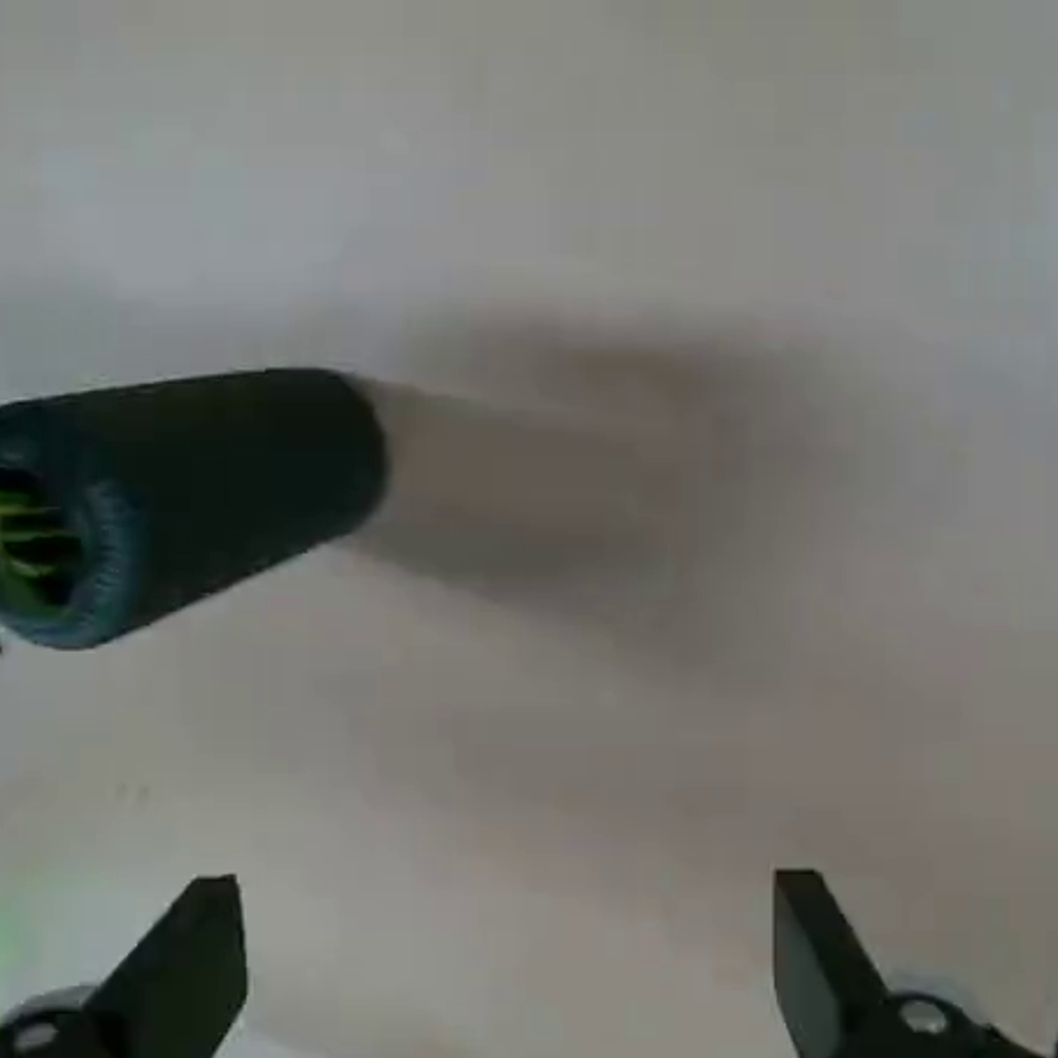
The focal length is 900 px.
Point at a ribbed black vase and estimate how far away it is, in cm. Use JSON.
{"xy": [182, 487], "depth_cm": 34.8}
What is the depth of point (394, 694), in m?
0.534
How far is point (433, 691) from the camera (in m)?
0.526
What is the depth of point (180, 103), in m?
0.475
